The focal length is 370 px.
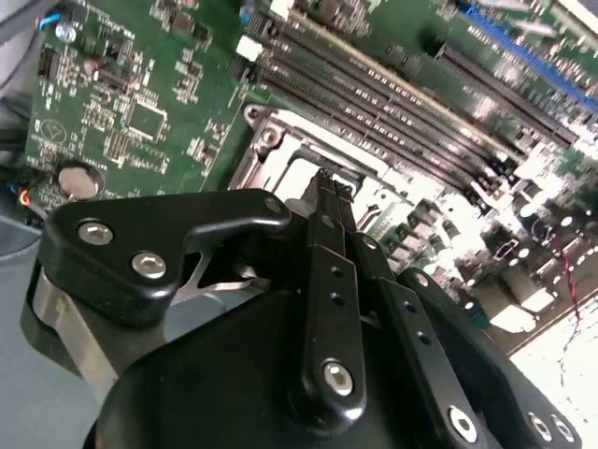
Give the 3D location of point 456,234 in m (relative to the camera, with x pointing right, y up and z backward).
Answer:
(0.094, -0.007, -0.218)

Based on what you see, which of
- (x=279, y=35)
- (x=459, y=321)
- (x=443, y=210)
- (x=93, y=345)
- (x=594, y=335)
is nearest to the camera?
(x=93, y=345)

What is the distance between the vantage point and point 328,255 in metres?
0.098

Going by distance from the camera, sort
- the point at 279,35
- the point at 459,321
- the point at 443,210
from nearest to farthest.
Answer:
the point at 459,321
the point at 279,35
the point at 443,210

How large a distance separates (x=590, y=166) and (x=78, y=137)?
27.5cm

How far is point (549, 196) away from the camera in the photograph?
0.697ft

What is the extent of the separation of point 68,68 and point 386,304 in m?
0.176

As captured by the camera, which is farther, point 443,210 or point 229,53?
point 443,210

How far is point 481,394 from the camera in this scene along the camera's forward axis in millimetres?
87

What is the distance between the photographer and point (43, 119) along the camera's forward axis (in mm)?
183

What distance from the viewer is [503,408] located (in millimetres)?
80

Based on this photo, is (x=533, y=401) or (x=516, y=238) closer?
(x=533, y=401)

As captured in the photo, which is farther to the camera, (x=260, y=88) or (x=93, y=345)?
(x=260, y=88)

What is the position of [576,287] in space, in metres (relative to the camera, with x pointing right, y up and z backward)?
(0.164, -0.038, -0.215)

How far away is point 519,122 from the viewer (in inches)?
7.20

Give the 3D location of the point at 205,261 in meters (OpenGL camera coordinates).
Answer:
(-0.024, -0.010, -0.097)

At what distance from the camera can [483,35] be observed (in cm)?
16.4

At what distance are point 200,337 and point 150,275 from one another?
15 millimetres

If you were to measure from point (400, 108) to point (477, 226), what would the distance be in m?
0.094

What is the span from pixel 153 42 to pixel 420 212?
16.4 centimetres

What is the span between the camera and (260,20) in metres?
0.144

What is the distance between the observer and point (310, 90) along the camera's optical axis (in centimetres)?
17.4

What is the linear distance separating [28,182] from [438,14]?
213 millimetres
